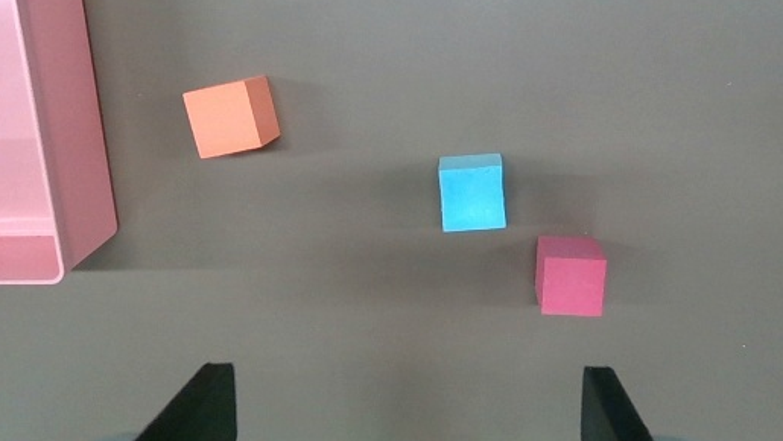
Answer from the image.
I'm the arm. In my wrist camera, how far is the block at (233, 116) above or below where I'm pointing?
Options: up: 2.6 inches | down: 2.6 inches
up: 2.6 inches

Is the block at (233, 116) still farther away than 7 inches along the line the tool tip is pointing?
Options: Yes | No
Yes

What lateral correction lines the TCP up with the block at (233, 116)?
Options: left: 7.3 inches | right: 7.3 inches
left: 7.3 inches

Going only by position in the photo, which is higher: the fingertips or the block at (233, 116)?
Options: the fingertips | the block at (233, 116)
the block at (233, 116)

